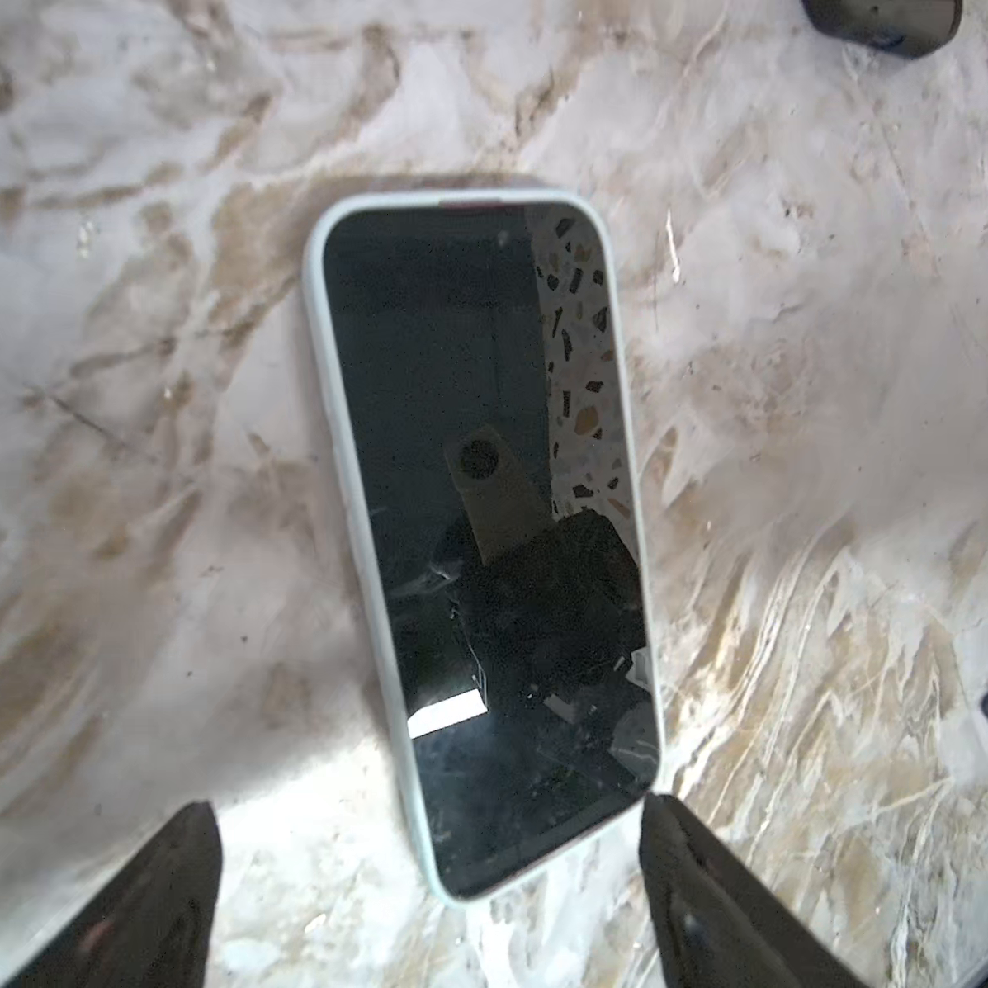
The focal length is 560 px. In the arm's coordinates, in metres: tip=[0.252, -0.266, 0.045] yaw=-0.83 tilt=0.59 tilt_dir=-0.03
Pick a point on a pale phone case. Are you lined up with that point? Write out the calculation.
Pale phone case: at (342, 427)
Spot straight below the gripper: (357, 746)
Offset right in the image ~ -0.006 m
Offset up in the image ~ 0.066 m
Image right, in the arm's axes = (cos(yaw), sin(yaw)) = (cos(-0.83), sin(-0.83)) = (0.675, -0.738)
Image up, in the arm's axes = (-sin(yaw), cos(yaw)) = (0.738, 0.675)
Move = offset right * image right + offset up * image up = -0.006 * (0.675, -0.738) + 0.066 * (0.738, 0.675) = (0.045, 0.049) m
New position = tip + move = (0.252, -0.266) + (0.045, 0.049) = (0.297, -0.217) m
Distance to move = sqrt(0.045**2 + 0.049**2) = 0.067 m
Lined up (within 0.02 m)? 0.067 >= 0.02, so no
